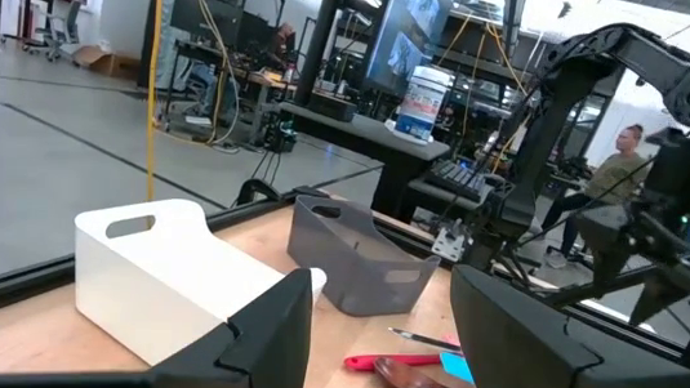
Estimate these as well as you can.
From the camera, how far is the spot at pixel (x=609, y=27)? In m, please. 0.584 metres
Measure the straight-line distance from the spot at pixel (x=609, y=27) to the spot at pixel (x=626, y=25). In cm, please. 2.6 centimetres
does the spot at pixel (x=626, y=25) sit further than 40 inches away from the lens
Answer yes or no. No
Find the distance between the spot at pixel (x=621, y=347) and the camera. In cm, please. 6.3 centimetres
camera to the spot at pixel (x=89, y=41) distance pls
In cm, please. 546.8 centimetres
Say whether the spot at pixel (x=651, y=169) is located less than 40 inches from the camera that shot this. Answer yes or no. Yes
